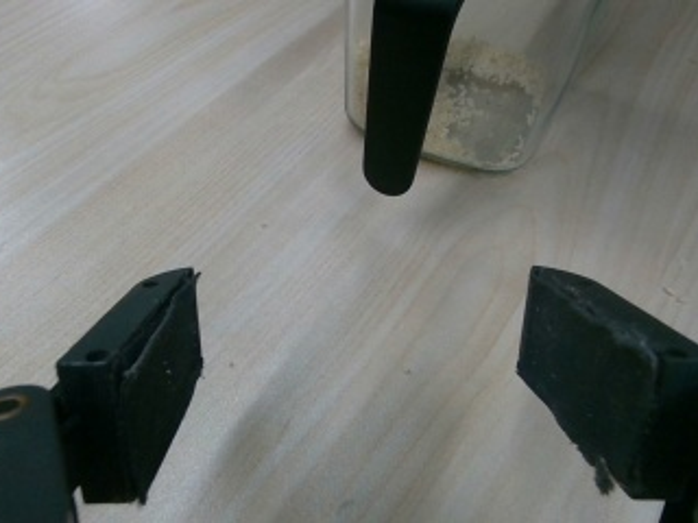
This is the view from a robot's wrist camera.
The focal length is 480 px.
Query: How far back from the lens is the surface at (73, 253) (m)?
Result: 0.152 metres
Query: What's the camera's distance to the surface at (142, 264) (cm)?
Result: 15.0 centimetres
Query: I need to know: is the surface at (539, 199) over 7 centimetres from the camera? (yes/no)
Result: Yes
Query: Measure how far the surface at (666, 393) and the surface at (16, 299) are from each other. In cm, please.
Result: 16.6 centimetres
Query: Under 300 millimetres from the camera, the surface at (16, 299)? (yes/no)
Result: Yes
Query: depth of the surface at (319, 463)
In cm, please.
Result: 11.8 centimetres
